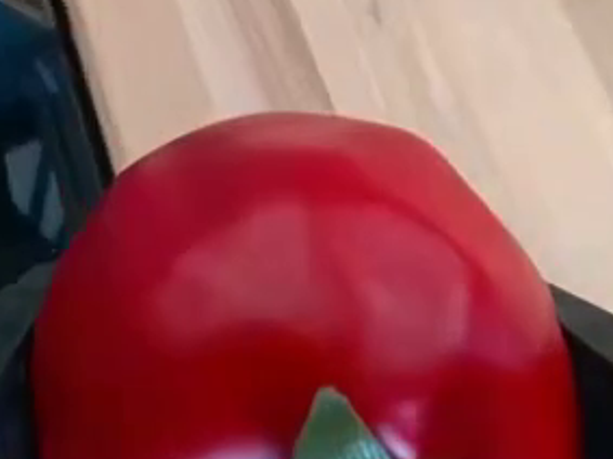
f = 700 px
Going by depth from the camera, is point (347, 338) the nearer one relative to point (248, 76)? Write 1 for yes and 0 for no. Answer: 1
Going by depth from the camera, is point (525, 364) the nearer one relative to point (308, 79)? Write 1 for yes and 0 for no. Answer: 1
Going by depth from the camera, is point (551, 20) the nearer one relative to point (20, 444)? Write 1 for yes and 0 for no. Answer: 0
